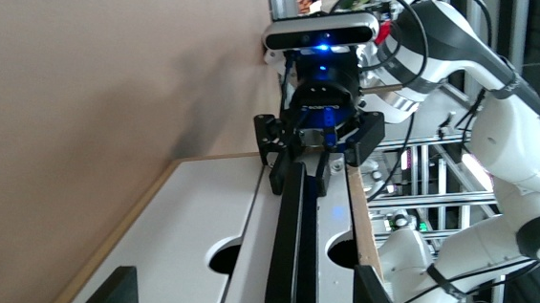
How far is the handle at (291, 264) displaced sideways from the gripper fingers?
right: 2.2 cm
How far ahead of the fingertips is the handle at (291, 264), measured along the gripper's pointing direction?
about 3.2 cm
